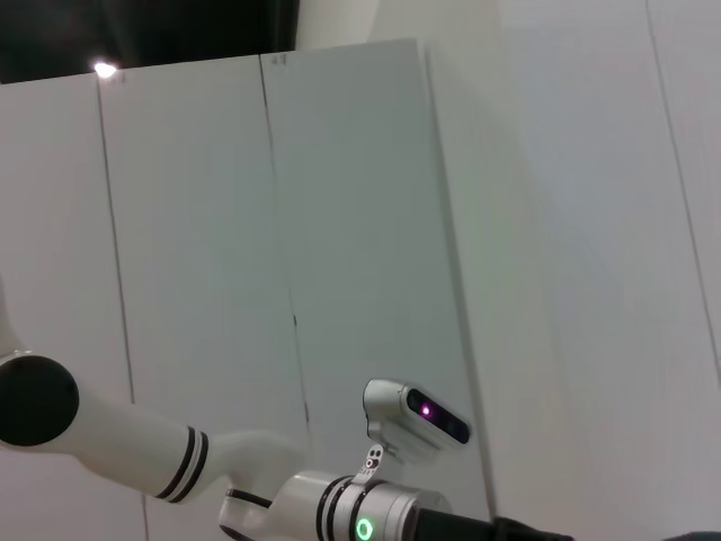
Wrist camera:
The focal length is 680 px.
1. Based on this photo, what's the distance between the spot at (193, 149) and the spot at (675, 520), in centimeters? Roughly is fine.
That's roughly 102 cm.
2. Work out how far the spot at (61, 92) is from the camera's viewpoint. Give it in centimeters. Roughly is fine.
Around 128 cm.
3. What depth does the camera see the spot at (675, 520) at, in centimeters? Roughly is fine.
Maybe 82 cm.
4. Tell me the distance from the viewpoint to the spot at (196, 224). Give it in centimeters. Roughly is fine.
Roughly 134 cm from the viewpoint.
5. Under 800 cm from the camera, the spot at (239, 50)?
Yes.
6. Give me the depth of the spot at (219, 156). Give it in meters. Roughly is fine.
The depth is 1.34 m.
